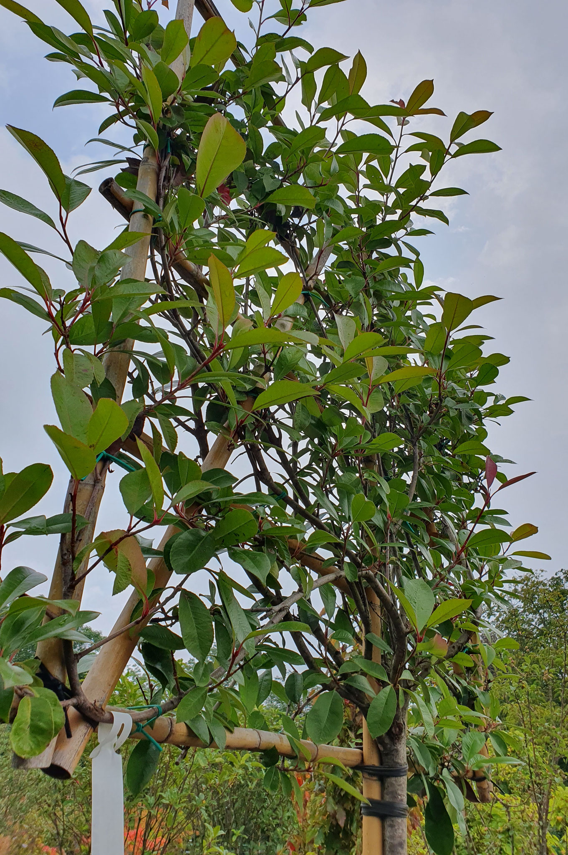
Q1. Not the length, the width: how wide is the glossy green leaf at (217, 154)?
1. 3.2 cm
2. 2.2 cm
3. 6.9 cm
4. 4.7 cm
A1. 4

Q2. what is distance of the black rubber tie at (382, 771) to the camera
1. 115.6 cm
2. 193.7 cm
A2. 1

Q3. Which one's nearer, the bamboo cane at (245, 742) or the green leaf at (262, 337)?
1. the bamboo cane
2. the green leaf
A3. 2

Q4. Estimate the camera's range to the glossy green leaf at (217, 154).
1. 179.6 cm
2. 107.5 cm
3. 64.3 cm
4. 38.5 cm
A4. 3

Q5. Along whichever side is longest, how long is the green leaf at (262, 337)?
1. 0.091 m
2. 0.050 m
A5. 1

